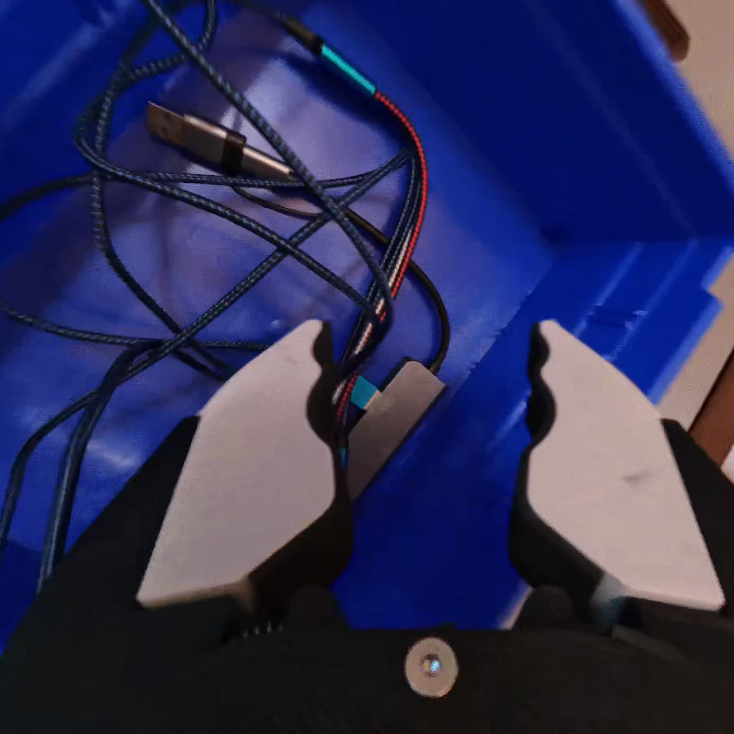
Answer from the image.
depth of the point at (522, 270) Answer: 23.5cm.
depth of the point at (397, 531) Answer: 21.0cm.
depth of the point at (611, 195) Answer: 18.2cm.
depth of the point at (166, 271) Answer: 20.2cm.
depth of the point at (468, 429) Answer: 21.2cm.
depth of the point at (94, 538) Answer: 7.6cm.
